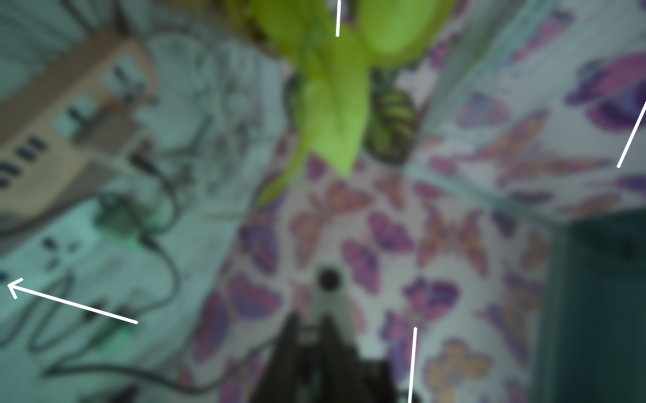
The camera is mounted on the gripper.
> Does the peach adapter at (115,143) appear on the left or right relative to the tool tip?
The answer is left.
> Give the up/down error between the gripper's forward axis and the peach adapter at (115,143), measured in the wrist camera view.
Jog 4.2 centimetres up.
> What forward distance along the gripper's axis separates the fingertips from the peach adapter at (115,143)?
12.0 centimetres ahead.
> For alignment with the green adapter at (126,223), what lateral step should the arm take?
18.8 centimetres to the left or so.
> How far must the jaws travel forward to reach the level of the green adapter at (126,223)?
Around 13.1 centimetres forward.
